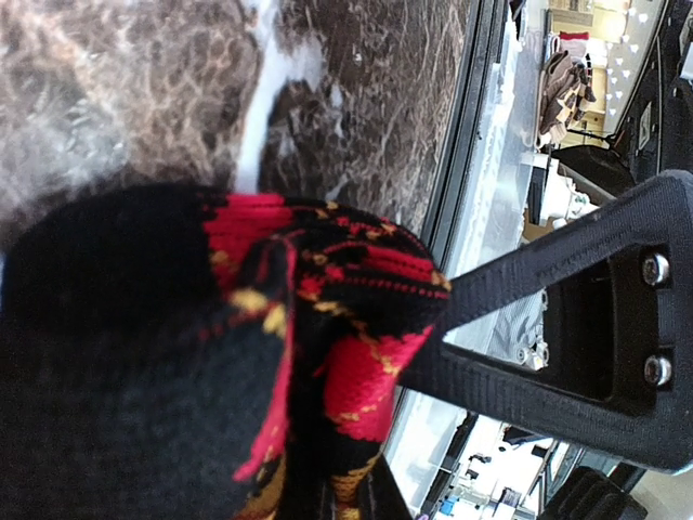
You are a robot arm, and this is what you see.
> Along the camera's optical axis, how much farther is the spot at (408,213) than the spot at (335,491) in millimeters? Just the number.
61
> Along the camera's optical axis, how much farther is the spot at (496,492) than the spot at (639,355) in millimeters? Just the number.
2437
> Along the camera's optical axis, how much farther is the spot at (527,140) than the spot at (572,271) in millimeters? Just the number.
336
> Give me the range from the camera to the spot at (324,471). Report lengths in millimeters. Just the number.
69
